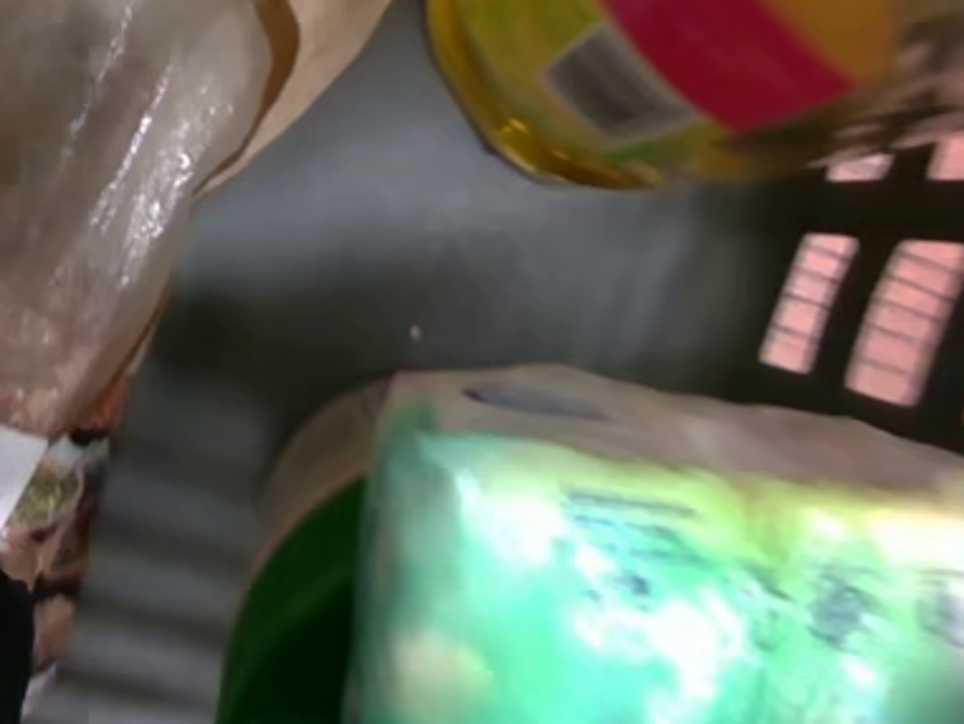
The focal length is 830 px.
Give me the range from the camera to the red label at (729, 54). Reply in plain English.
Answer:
I'd estimate 7.7 cm.
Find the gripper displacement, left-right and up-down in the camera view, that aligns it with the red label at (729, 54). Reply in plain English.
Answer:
Move the gripper 3.1 cm to the right and 6.1 cm up.
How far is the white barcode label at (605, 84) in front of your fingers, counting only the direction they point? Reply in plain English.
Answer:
3.5 cm in the pointing direction.
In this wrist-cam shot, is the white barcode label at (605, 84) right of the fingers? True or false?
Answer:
true
